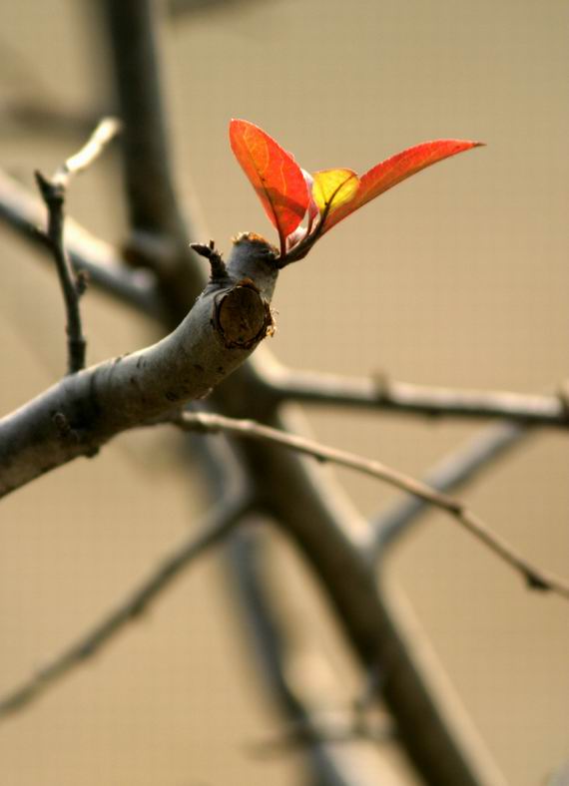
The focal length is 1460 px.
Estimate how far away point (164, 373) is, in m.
0.226
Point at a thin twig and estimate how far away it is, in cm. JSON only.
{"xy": [56, 235], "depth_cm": 26.8}
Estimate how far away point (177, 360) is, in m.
0.223
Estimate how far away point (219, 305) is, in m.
0.215
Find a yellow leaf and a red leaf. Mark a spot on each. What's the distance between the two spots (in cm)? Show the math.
Yellow leaf: at (333, 189), depth ~ 23.0 cm
Red leaf: at (396, 174), depth ~ 22.9 cm
Offset across the image ~ 1.0 cm
Depth offset = 23.0 - 22.9 = 0.1 cm
Distance = sqrt(offset across the image**2 + depth offset**2) = sqrt(1.0**2 + 0.1**2) = 1.0 cm
